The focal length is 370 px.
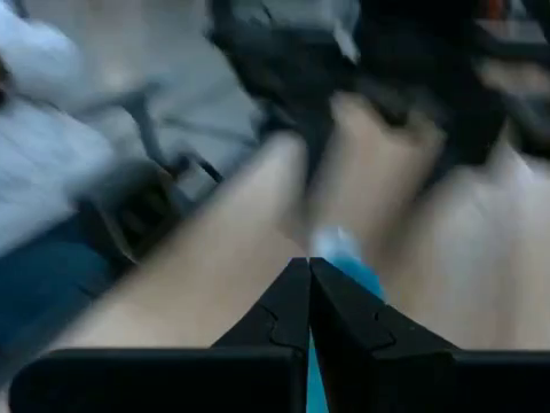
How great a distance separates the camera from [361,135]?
30.6cm

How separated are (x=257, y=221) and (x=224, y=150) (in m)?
0.10

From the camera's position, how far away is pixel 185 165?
0.26 meters

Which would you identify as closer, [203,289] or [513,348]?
[513,348]

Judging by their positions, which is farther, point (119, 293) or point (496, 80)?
point (119, 293)

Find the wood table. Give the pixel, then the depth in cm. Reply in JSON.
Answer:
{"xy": [544, 275], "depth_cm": 18.2}

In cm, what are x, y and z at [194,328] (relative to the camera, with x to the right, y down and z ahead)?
(-3.7, 5.7, 17.1)

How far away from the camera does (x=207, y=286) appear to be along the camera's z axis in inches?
7.49

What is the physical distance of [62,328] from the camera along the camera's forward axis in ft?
0.57

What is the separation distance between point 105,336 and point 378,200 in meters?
0.17

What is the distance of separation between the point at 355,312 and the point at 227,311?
0.12m

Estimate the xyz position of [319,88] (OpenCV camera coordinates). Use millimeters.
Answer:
(21, -55, 174)

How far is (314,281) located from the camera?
0.288 feet

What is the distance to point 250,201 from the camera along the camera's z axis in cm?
24.5

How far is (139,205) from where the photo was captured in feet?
0.65

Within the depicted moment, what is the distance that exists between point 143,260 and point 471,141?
0.18m

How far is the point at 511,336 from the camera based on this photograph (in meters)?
0.16

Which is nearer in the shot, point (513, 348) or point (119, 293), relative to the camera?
point (513, 348)

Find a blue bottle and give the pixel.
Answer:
(353, 273)
